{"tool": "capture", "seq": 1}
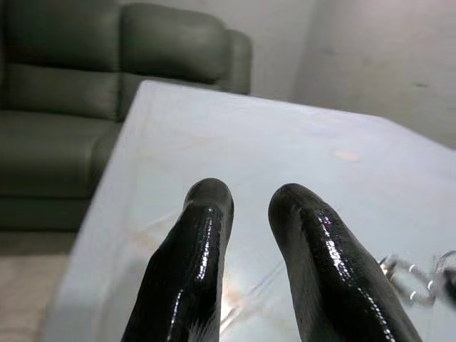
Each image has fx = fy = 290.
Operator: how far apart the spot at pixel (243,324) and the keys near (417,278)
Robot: 171 mm.
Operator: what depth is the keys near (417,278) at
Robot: 255 mm.
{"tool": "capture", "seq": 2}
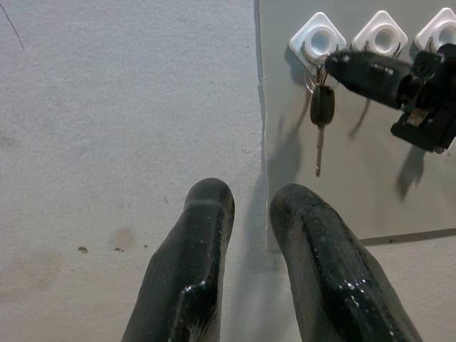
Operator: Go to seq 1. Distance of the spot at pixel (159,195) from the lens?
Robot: 300 mm.
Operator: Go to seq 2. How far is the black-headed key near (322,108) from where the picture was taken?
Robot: 246 mm.
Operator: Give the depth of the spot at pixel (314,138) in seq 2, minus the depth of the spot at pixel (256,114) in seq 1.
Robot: -475 mm.
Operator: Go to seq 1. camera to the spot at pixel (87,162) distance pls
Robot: 923 mm.
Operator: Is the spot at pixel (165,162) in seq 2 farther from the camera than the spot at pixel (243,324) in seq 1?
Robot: Yes.
